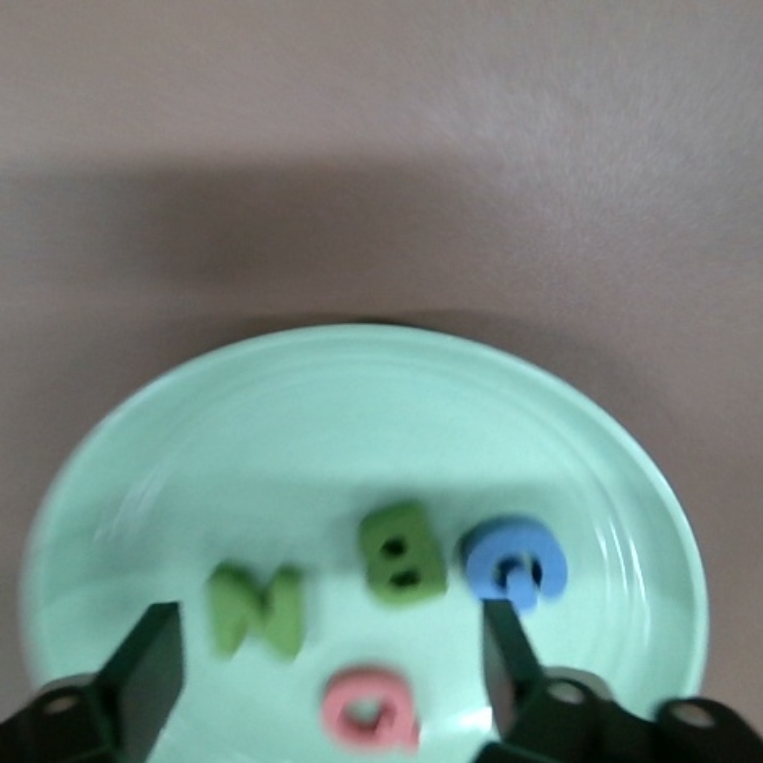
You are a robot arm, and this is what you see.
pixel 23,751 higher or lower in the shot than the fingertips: Lower
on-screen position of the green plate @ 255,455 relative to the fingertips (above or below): Above
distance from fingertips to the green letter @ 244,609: 0.051 metres
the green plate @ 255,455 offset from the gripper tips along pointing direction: 0.033 metres
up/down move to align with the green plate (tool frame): Up by 0.037 metres
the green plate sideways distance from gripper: Left by 0.024 metres
